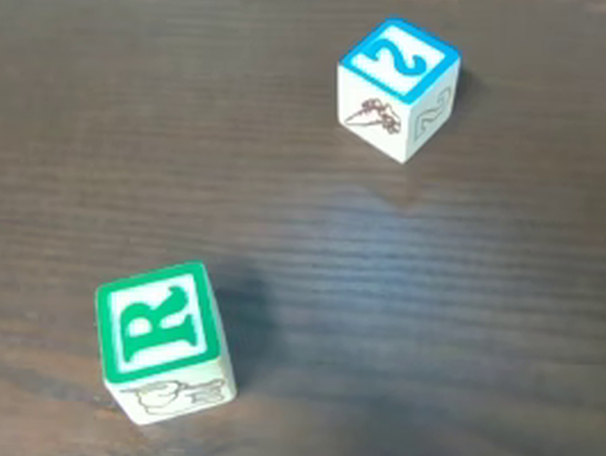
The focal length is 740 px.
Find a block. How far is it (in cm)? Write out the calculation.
Location: (162, 340)
Edge pixels: (142, 274), (179, 413)
Size in the image = √((179 - 142)² + (413 - 274)²) = 144 px
Real size ≈ 3.9 cm
Distance = focal length × real size / size in the image = 740 × 3.9 / 144 = 20.0 cm
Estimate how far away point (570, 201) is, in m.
0.241
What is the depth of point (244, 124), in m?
0.267
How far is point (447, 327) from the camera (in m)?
0.218
